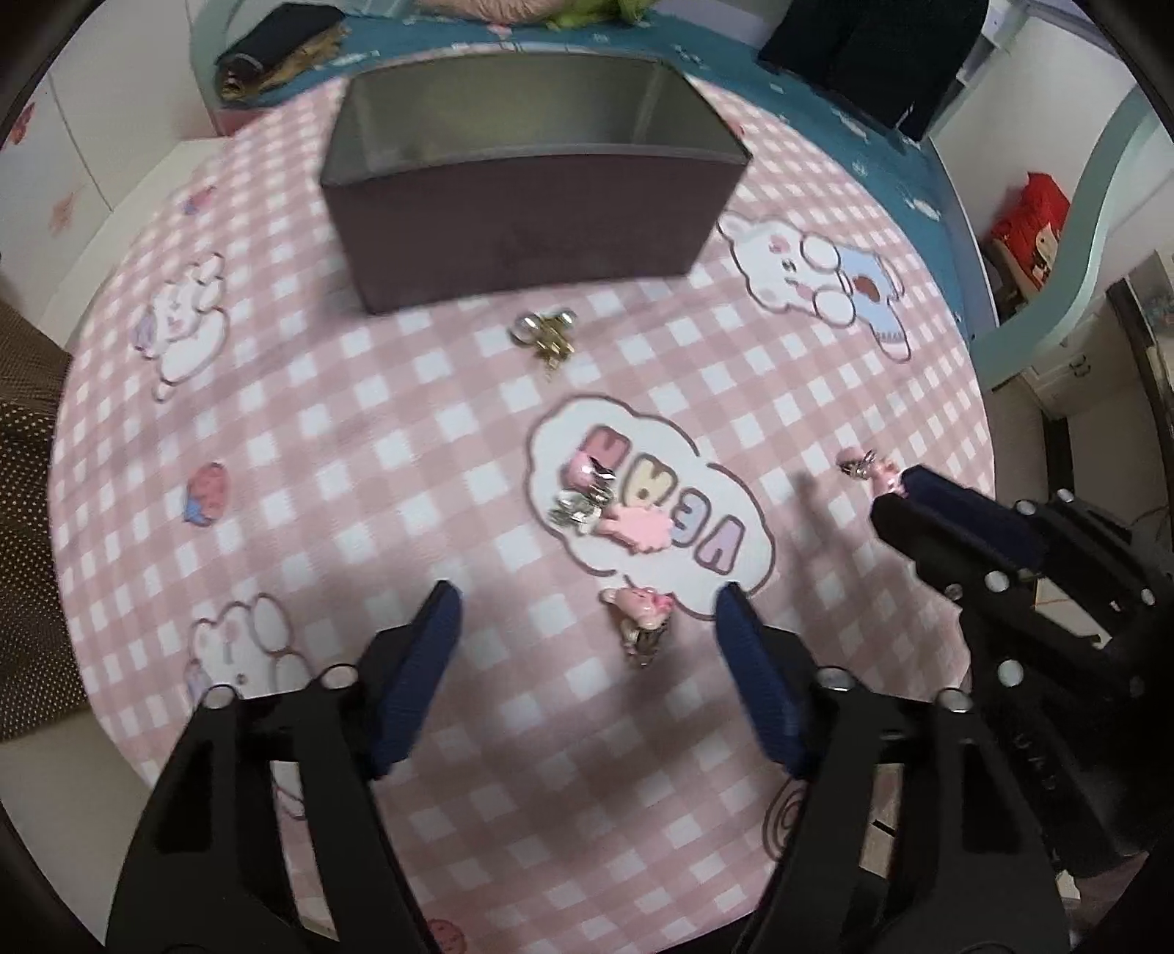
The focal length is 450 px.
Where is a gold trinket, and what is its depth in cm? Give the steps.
Location: (545, 337)
Opposite edges: (533, 350), (565, 308)
Apparent size = sqrt((565 - 533)^2 + (350 - 308)^2) = 53 px
Physical size ≈ 2.0 cm
Distance from the camera = focal length * physical size / apparent size = 450 * 2.0 / 53 = 17.0 cm
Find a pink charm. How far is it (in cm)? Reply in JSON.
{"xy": [640, 613], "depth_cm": 13.3}
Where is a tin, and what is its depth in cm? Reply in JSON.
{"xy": [535, 183], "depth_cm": 11.3}
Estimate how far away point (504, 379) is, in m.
0.15
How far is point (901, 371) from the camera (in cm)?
19.4
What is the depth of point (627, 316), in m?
0.17
